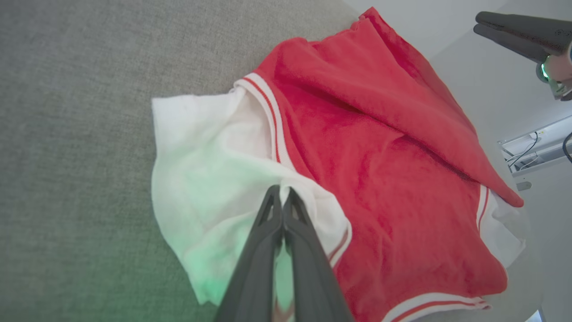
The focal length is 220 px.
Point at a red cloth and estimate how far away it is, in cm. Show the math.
Position in the image: (380, 134)
Edges: (346, 30), (451, 293)
Size in pixels = sqrt((451 - 346)**2 + (293 - 30)**2) = 283 px
Physical size ~ 25.5 cm
Distance = focal length * physical size / size in pixels = 220 * 25.5 / 283 = 19.8 cm
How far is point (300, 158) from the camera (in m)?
0.14
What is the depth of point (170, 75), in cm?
12.4
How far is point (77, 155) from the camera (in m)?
0.10
